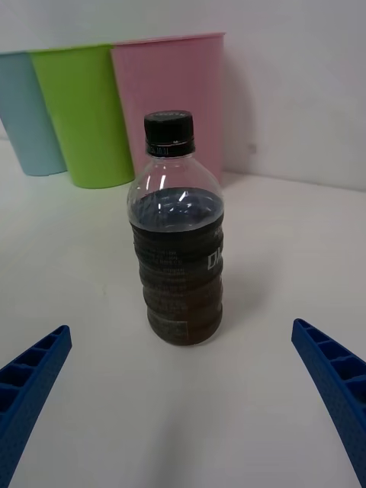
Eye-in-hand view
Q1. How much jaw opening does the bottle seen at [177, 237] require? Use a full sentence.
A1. Width-wise, the bottle seen at [177, 237] comes in at 6.2 centimetres.

